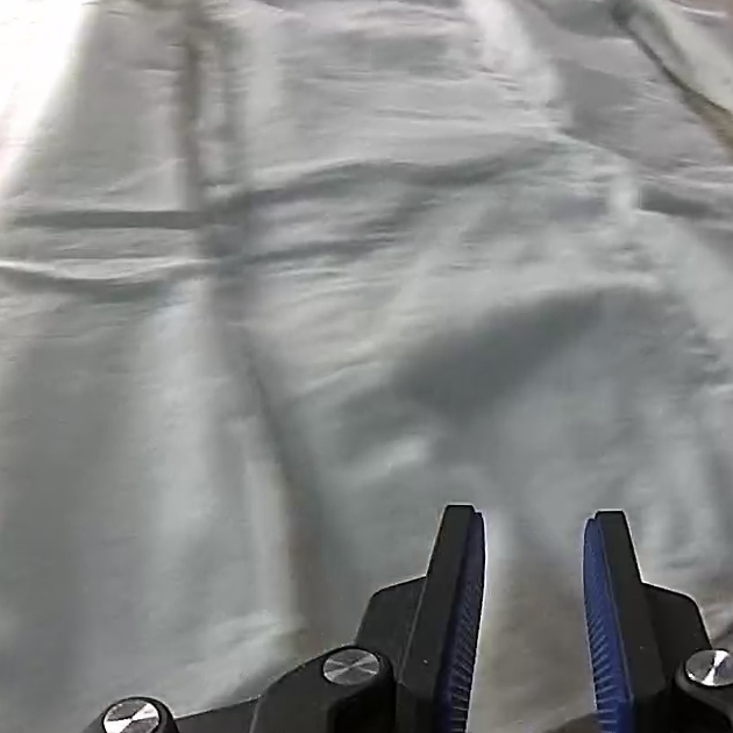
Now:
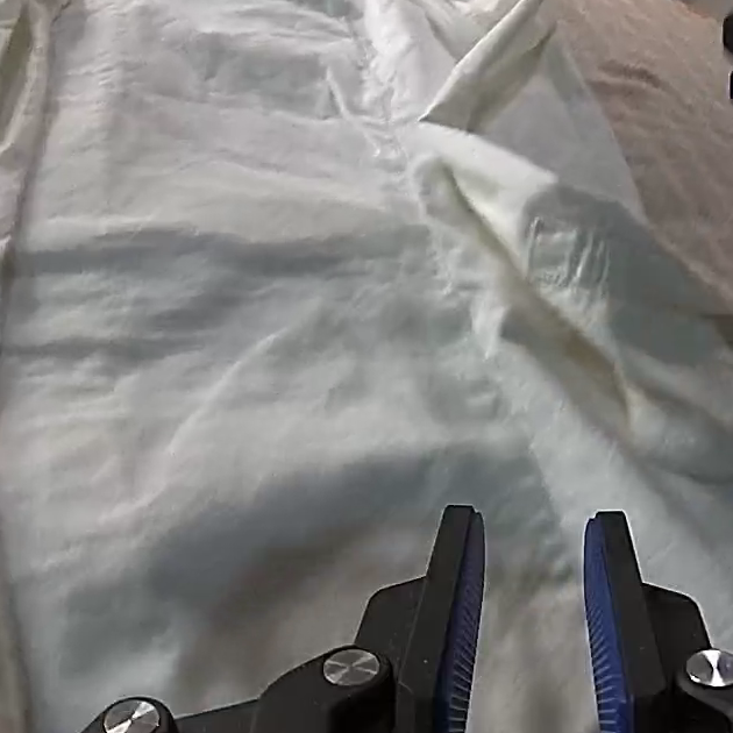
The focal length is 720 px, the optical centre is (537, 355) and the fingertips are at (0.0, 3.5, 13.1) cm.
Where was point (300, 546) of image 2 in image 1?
[513, 359]
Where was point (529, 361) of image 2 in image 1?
[666, 221]
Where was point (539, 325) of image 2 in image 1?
[667, 198]
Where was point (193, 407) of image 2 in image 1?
[410, 277]
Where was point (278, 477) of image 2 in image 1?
[488, 314]
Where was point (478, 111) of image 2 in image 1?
[586, 57]
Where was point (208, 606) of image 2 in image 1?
[446, 406]
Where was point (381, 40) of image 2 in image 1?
[484, 17]
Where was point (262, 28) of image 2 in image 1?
[387, 22]
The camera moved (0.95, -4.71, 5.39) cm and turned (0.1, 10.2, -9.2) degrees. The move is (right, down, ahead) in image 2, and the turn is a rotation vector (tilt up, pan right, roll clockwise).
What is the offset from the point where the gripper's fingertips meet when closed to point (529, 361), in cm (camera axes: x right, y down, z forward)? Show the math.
Same point in image 1: (666, 221)
Lens distortion: small
Corrected for the turn = (666, 221) rotated by (-0.1, -10.2, 9.2) degrees = (556, 236)
Disparity in y = 236 - 361 = -125 px
Pixels from centre = 236 - 355 = -119 px
Depth = (focal length * move down - pixels from centre * move ahead) / disparity = (720 * (-4.71) - (-119) * 5.39) / (-125) = (-3391.2 - (-641.41)) / (-125) = -2749.79 / (-125) = 22.0 cm
Right of the camera = (x - centre x) * depth / focal length = (529 - 537) * 22.0 / 720 = -0.2 cm
Down from the camera = (y - centre y) * depth / focal length = (361 - 355) * 22.0 / 720 = 0.2 cm
From the fingertips = (right, down, depth) - fingertips = (-0.2, 0.2, 22.0) - (0.0, 3.5, 13.1) = (-0.2, -3.3, 8.9) cm
Between the fingers? no
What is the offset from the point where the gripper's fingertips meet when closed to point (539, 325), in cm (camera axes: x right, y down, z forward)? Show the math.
Same point in image 1: (667, 198)
Lens distortion: small
Corrected for the turn = (667, 198) rotated by (-0.1, -10.2, 9.2) degrees = (561, 214)
Disparity in y = 214 - 325 = -111 px
Pixels from centre = 214 - 355 = -141 px
Depth = (focal length * move down - pixels from centre * move ahead) / disparity = (720 * (-4.71) - (-141) * 5.39) / (-111) = (-3391.2 - (-759.99)) / (-111) = -2631.21 / (-111) = 23.7 cm
Right of the camera = (x - centre x) * depth / focal length = (539 - 537) * 23.7 / 720 = 0.1 cm
Down from the camera = (y - centre y) * depth / focal length = (325 - 355) * 23.7 / 720 = -1.0 cm
From the fingertips = (right, down, depth) - fingertips = (0.1, -1.0, 23.7) - (0.0, 3.5, 13.1) = (0.1, -4.5, 10.6) cm
Between the fingers? no
